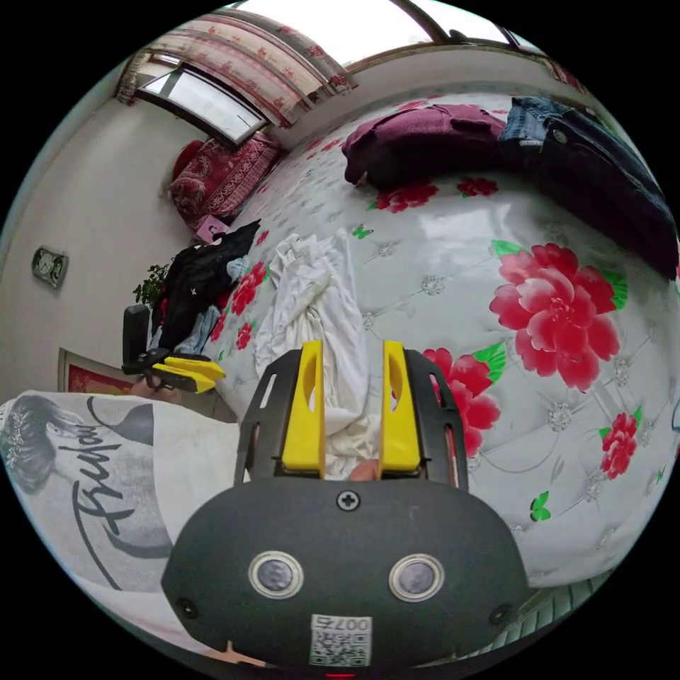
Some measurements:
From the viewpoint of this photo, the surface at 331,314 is 387 mm away.
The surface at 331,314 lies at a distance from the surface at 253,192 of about 1432 mm.
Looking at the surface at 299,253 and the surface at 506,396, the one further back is the surface at 299,253.
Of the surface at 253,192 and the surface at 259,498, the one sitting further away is the surface at 253,192.
